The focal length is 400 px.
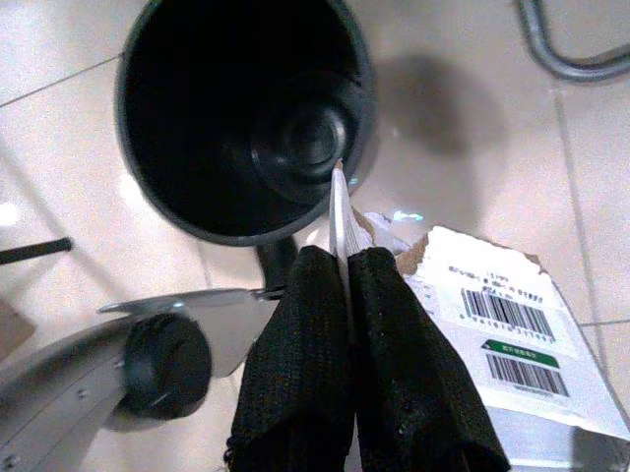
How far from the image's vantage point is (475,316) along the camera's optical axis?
137 millimetres

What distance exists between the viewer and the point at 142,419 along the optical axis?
0.300m

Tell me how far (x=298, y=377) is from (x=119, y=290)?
31.18 inches

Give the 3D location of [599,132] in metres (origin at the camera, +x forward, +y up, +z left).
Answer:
(0.512, 0.130, -0.369)

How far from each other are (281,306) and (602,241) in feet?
1.959

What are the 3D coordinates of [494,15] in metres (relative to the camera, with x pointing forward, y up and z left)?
(0.528, 0.291, -0.240)

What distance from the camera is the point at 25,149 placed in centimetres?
78.3

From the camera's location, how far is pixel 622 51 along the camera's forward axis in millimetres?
485

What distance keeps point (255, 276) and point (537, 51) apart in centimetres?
51.0

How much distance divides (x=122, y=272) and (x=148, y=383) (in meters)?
0.516

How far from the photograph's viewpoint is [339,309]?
0.239ft

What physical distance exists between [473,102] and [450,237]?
0.460 m

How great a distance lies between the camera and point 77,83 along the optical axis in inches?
28.52

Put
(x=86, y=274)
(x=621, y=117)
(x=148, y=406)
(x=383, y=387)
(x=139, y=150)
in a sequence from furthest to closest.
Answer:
(x=86, y=274) → (x=621, y=117) → (x=139, y=150) → (x=148, y=406) → (x=383, y=387)

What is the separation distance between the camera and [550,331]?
14.5cm

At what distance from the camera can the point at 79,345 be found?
275mm

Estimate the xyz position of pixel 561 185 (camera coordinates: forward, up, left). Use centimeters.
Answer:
(53.3, 6.4, -33.2)

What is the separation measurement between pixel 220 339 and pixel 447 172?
388mm

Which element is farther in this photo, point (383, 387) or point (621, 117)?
point (621, 117)

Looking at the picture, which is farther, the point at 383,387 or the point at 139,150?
the point at 139,150

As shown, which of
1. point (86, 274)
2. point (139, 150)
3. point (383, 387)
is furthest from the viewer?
point (86, 274)

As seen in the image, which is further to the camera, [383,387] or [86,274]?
[86,274]

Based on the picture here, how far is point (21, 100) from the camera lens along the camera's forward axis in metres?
0.774
